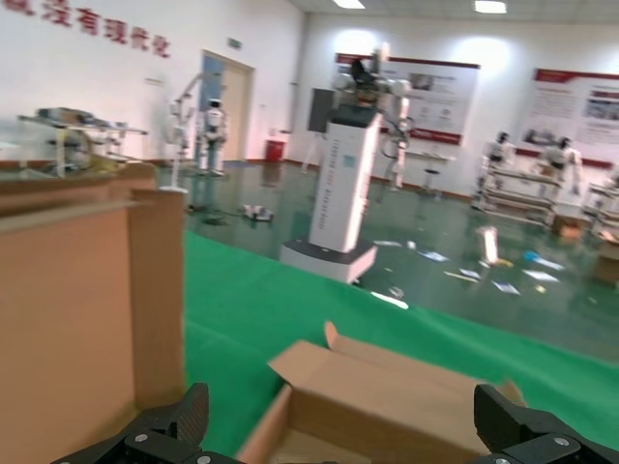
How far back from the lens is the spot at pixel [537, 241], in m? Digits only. 5.02
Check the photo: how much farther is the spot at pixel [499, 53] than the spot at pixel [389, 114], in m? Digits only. 3.42
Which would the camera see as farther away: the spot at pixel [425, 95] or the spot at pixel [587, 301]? spot at pixel [425, 95]
